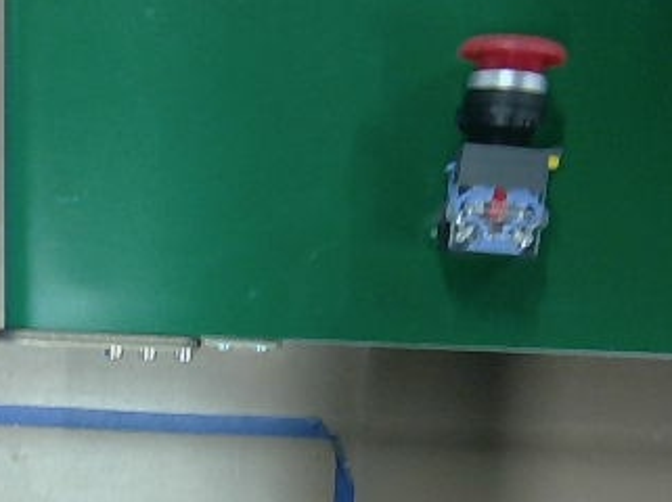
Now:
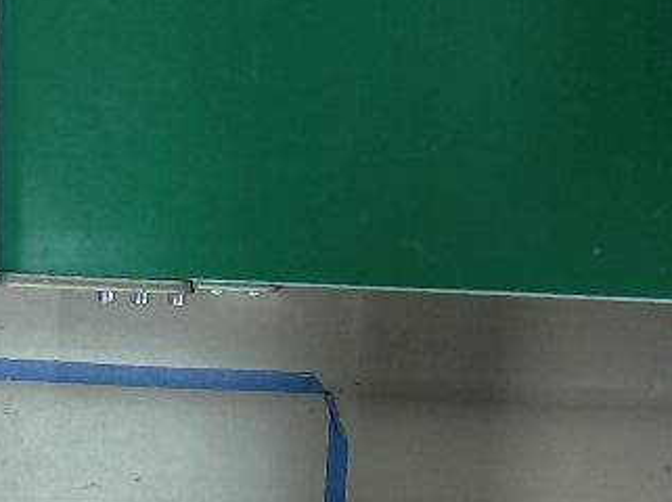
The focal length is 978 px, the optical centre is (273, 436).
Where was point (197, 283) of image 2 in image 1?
[204, 339]
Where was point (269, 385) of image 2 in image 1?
[275, 431]
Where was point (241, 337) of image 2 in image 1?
[247, 384]
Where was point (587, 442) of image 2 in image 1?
[591, 486]
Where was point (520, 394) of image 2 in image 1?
[525, 439]
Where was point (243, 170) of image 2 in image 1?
[249, 228]
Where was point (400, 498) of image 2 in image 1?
out of view
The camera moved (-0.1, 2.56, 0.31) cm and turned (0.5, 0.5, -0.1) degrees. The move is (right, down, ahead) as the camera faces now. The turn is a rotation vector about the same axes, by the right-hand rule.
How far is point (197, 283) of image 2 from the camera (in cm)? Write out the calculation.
Same point in image 1: (204, 339)
Lens distortion: small
With the camera's turn undone = (204, 339) rotated by (-0.5, -0.5, 0.1) degrees = (196, 347)
Disparity in y = 347 - 283 = 64 px
Pixels from centre = 347 - 436 = -89 px
Depth = (focal length * move down - pixels from centre * move ahead) / disparity = (978 * 2.56 - (-89) * 0.31) / 64 = (2503.68 - (-27.59)) / 64 = 2531.27 / 64 = 39.6 cm
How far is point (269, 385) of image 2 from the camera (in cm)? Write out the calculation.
Same point in image 1: (275, 431)
Lens distortion: small
With the camera's turn undone = (275, 431) rotated by (-0.5, -0.5, 0.1) degrees = (266, 440)
Disparity in y = 440 - 385 = 55 px
Pixels from centre = 440 - 436 = 4 px
Depth = (focal length * move down - pixels from centre * move ahead) / disparity = (978 * 2.56 - 4 * 0.31) / 55 = (2503.68 - 1.24) / 55 = 2502.44 / 55 = 45.5 cm
